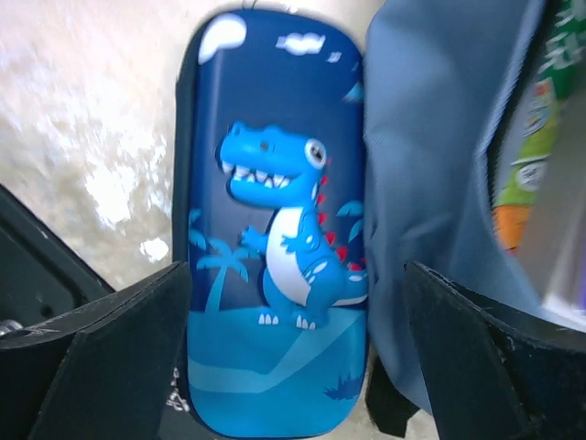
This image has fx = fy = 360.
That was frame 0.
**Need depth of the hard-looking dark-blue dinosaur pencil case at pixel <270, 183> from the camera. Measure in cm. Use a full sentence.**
Seen from the camera, the hard-looking dark-blue dinosaur pencil case at pixel <270, 183> lies at a depth of 17.2 centimetres.

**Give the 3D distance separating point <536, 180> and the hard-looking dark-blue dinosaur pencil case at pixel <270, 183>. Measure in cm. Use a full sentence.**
Point <536, 180> and the hard-looking dark-blue dinosaur pencil case at pixel <270, 183> sit about 12.1 centimetres from each other.

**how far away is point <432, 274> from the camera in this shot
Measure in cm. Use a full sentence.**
From the lens, point <432, 274> is about 12.3 centimetres away.

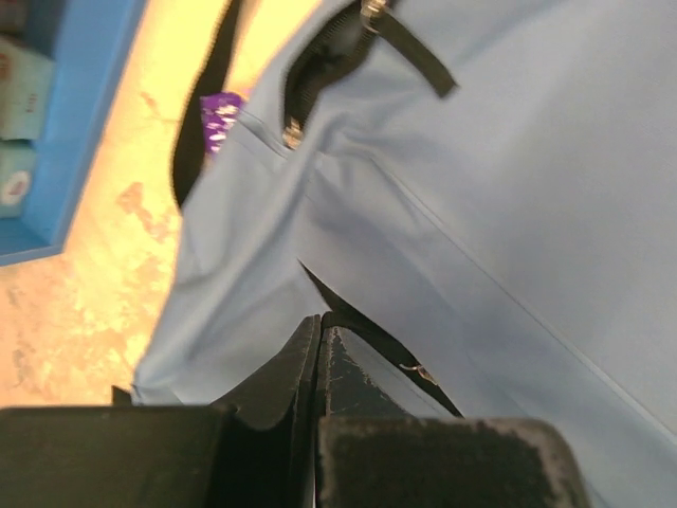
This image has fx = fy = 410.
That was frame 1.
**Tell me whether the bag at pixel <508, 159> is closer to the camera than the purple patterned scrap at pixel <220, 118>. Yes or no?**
yes

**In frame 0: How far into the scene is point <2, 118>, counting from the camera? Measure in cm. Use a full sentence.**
The z-distance from the camera to point <2, 118> is 20.1 centimetres.

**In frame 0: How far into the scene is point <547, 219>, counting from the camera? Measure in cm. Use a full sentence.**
The camera is separated from point <547, 219> by 15.1 centimetres.

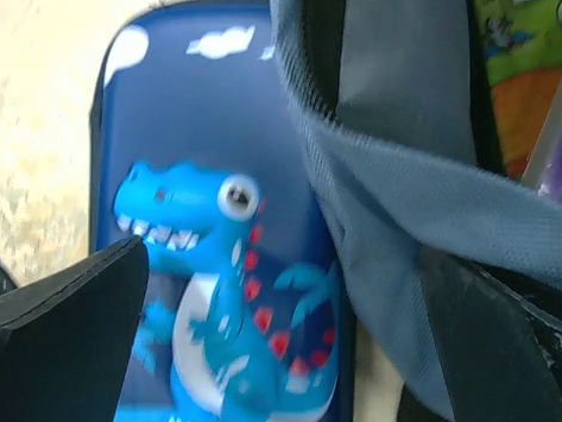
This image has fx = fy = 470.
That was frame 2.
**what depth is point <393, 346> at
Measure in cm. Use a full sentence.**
Looking through the camera, point <393, 346> is about 15.2 centimetres away.

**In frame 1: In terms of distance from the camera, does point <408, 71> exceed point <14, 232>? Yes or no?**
no

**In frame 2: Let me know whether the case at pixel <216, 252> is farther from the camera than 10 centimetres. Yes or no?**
yes

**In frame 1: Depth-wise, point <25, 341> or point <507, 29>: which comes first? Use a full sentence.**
Out of point <25, 341> and point <507, 29>, closest to the camera is point <507, 29>.

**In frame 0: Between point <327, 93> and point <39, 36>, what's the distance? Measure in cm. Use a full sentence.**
Going straight from point <327, 93> to point <39, 36> covers 17.1 centimetres.

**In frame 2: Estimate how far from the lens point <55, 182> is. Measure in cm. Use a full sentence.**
The photo places point <55, 182> at a depth of 23.9 centimetres.

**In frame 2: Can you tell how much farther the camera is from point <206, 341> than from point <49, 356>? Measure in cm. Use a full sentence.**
The distance from the camera to point <206, 341> minus the distance to point <49, 356> comes out to 7.1 centimetres.

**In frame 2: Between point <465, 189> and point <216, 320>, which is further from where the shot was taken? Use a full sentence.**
Of point <216, 320> and point <465, 189>, the camera is farther from point <216, 320>.

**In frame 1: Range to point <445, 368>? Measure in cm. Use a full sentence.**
Seen from the camera, point <445, 368> lies at a depth of 19.6 centimetres.

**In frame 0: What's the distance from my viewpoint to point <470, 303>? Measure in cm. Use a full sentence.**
The range from the camera to point <470, 303> is 9.5 centimetres.

